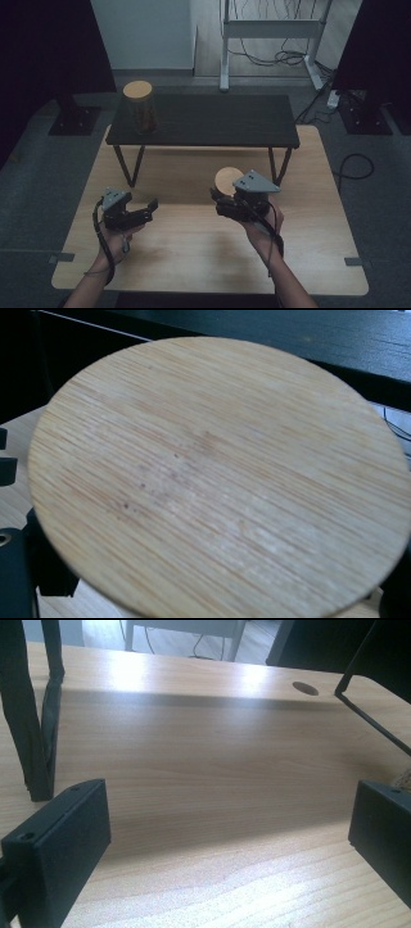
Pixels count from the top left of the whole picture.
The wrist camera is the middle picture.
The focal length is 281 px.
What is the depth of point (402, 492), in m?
0.07
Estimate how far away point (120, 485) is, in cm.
6.8
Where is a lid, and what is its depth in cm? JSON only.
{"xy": [217, 477], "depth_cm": 6.9}
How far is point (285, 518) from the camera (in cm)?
6.2
